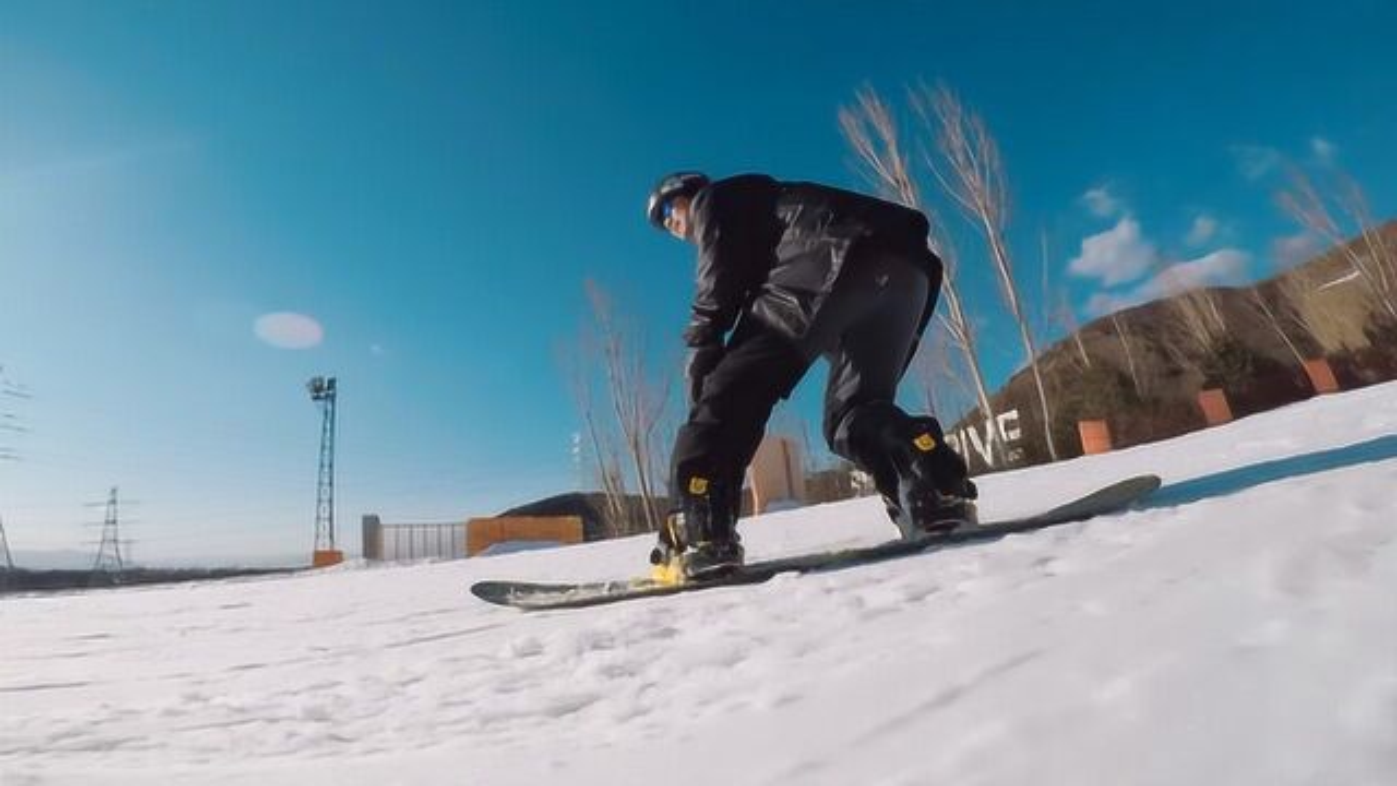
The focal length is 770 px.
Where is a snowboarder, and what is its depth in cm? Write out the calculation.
Location: (773, 339)
Edges: (738, 562), (786, 182)
Apparent size = √((786 - 738)² + (562 - 182)²) = 383 px
Real size ≈ 88.5 cm
Depth = focal length × real size / apparent size = 770 × 88.5 / 383 = 177.9 cm
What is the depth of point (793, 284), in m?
1.76
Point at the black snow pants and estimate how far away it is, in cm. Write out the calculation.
Location: (782, 363)
Edges: (671, 485), (939, 278)
Apparent size = √((939 - 671)² + (485 - 278)²) = 339 px
Real size ≈ 78.6 cm
Depth = focal length × real size / apparent size = 770 × 78.6 / 339 = 178.5 cm
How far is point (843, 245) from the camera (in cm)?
173.5
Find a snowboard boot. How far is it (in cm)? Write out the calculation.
Location: (928, 481)
Edges: (911, 418), (939, 533)
Apparent size = √((939 - 911)² + (533 - 418)²) = 118 px
Real size ≈ 25.7 cm
Depth = focal length × real size / apparent size = 770 × 25.7 / 118 = 167.7 cm
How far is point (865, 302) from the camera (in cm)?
179.2
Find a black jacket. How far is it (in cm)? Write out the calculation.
Location: (789, 249)
Edges: (699, 269), (926, 221)
Apparent size = √((926 - 699)² + (269 - 221)²) = 232 px
Real size ≈ 54.1 cm
Depth = focal length × real size / apparent size = 770 × 54.1 / 232 = 179.6 cm
